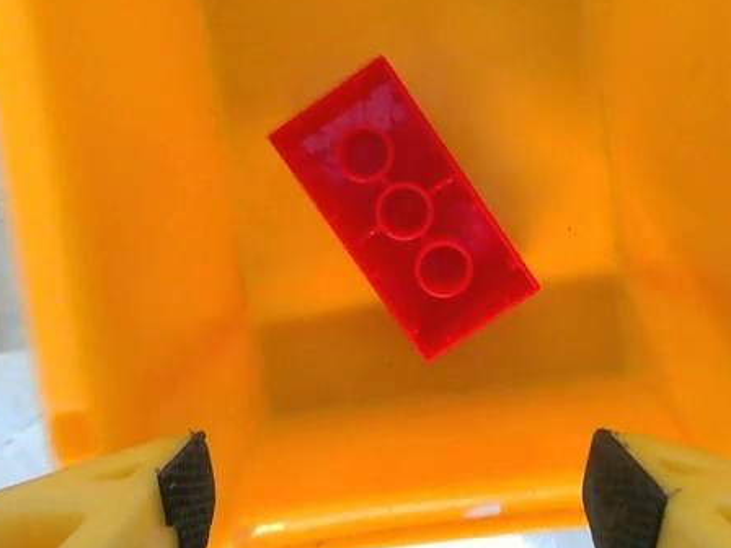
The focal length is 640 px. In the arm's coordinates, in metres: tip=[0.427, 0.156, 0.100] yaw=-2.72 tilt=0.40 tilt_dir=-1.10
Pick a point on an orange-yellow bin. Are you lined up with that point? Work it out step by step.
Orange-yellow bin: pixel (689, 160)
Going straight down, the gripper lands at: (402, 343)
Gap right in the picture ≈ 0.053 m
Gap up in the picture ≈ 0.045 m
Picture right, in the arm's axes = (cos(yaw), sin(yaw)) = (cos(-2.72), sin(-2.72)) = (-0.912, -0.409)
Picture up, in the arm's axes = (-sin(yaw), cos(yaw)) = (0.409, -0.912)
Move = gap right × picture right + gap up × picture up = 0.053 × (-0.912, -0.409) + 0.045 × (0.409, -0.912) = (-0.030, -0.063) m
Goal = tip + move = (0.427, 0.156) + (-0.030, -0.063) = (0.397, 0.093) m
Distance to move = √((-0.030)² + (-0.063)²) = 0.070 m
Lined up (within 0.02 m)? 0.070 ≥ 0.02, so no
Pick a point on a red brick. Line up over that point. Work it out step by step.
Red brick: pixel (402, 207)
Going straight down, the gripper lands at: (402, 343)
Gap right in the picture ≈ 0.001 m
Gap up in the picture ≈ 0.037 m
Picture right, in the arm's axes = (cos(yaw), sin(yaw)) = (cos(-2.72), sin(-2.72)) = (-0.912, -0.409)
Picture up, in the arm's axes = (-sin(yaw), cos(yaw)) = (0.409, -0.912)
Move = gap right × picture right + gap up × picture up = 0.001 × (-0.912, -0.409) + 0.037 × (0.409, -0.912) = (0.014, -0.034) m
Goal = tip + move = (0.427, 0.156) + (0.014, -0.034) = (0.441, 0.122) m
Distance to move = √(0.014² + (-0.034)²) = 0.037 m
Lined up before the move (within 0.02 m)? 0.037 ≥ 0.02, so no
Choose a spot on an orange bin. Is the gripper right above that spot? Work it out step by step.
Orange bin: pixel (101, 160)
Going straight down, the gripper lands at: (402, 343)
Gap right in the picture ≈ -0.047 m
Gap up in the picture ≈ 0.046 m
Picture right, in the arm's axes = (cos(yaw), sin(yaw)) = (cos(-2.72), sin(-2.72)) = (-0.912, -0.409)
Picture up, in the arm's axes = (-sin(yaw), cos(yaw)) = (0.409, -0.912)
Move = gap right × picture right + gap up × picture up = -0.047 × (-0.912, -0.409) + 0.046 × (0.409, -0.912) = (0.062, -0.023) m
Goal = tip + move = (0.427, 0.156) + (0.062, -0.023) = (0.489, 0.133) m
Distance to move = √(0.062² + (-0.023)²) = 0.066 m
Lined up (within 0.02 m)? 0.066 ≥ 0.02, so no
